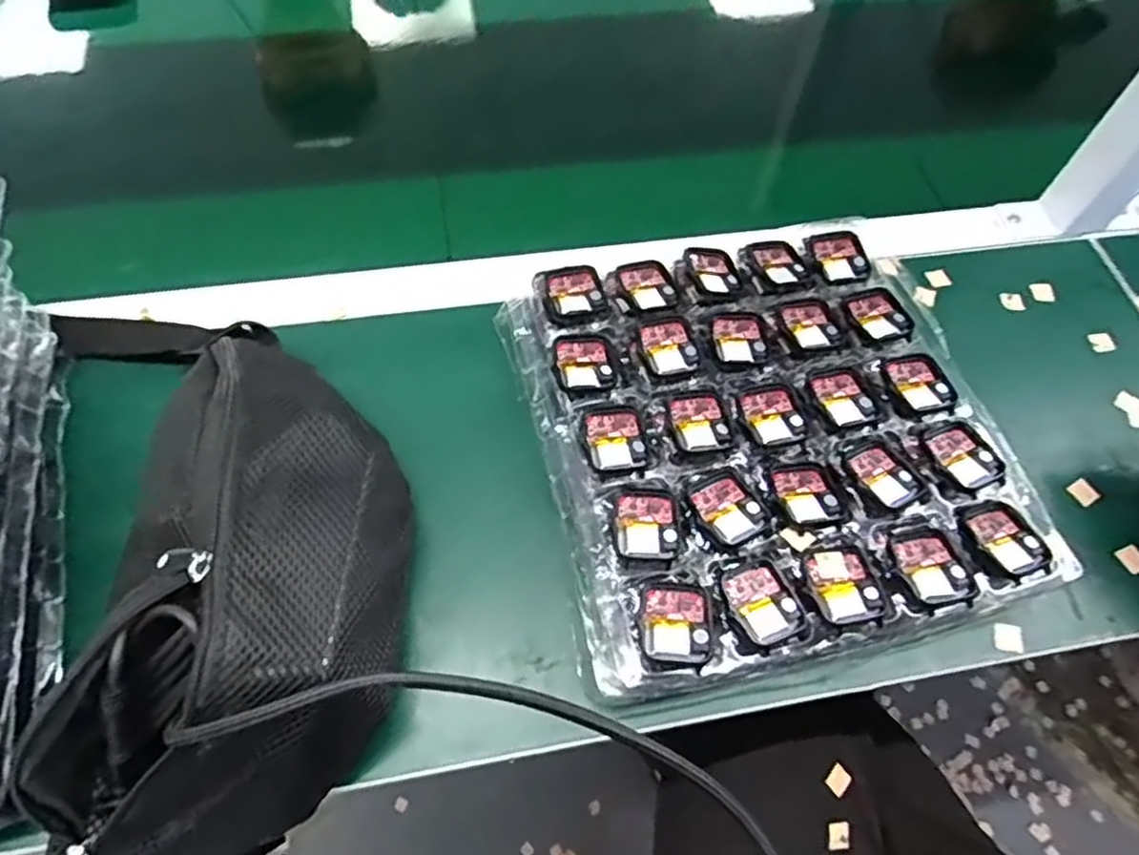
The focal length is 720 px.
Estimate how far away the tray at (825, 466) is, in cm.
45.8
